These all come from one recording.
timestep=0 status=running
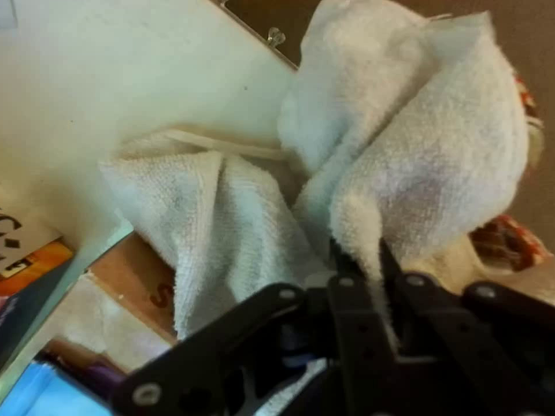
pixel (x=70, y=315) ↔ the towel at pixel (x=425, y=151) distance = 156 mm
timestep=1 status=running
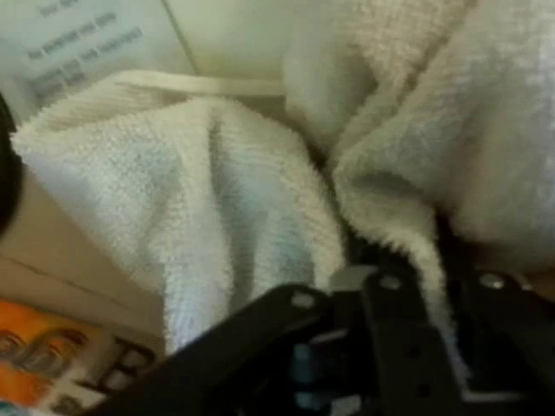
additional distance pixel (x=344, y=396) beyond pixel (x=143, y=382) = 28 mm
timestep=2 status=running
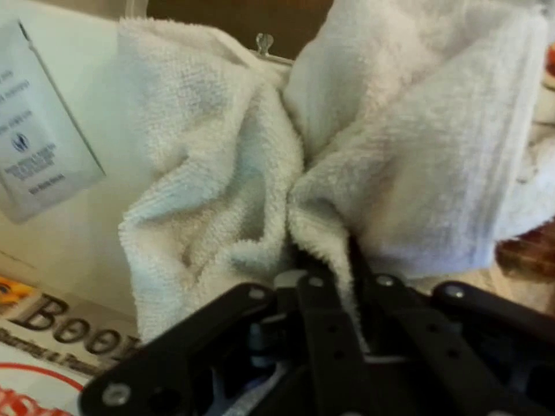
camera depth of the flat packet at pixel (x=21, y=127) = 197 mm
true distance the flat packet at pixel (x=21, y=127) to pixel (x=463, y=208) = 194 mm
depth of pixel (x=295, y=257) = 152 mm
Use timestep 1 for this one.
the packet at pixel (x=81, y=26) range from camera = 183 mm
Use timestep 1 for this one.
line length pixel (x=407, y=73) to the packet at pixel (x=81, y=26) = 101 mm
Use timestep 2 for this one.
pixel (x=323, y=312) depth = 104 mm
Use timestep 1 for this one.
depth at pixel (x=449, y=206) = 144 mm
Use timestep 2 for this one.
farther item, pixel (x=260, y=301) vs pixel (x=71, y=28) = pixel (x=71, y=28)
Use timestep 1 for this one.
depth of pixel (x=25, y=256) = 223 mm
